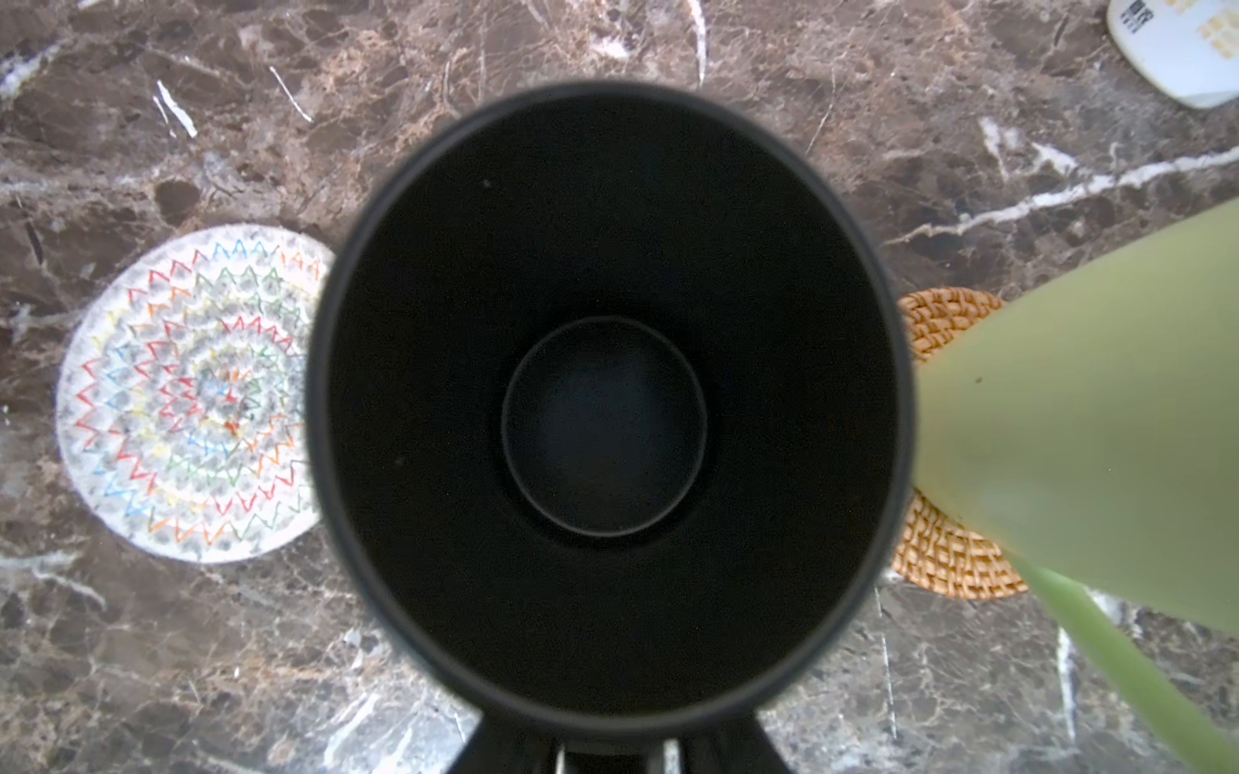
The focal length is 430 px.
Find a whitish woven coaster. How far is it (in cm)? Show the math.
Position in the image: (189, 396)
Opposite edges: (182, 559), (199, 231)
Size in pixels = sqrt((199 - 182)**2 + (559 - 231)**2) = 328 px
True size ~ 10.3 cm
Distance from the camera = focal length * true size / size in pixels = 430 * 10.3 / 328 = 13.5 cm
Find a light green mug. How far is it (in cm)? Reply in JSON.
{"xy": [1072, 416], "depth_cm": 8.9}
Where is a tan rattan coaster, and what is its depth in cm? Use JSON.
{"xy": [954, 555], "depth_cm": 15.4}
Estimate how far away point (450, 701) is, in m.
0.14
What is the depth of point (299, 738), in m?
0.14
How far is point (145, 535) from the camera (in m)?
0.14
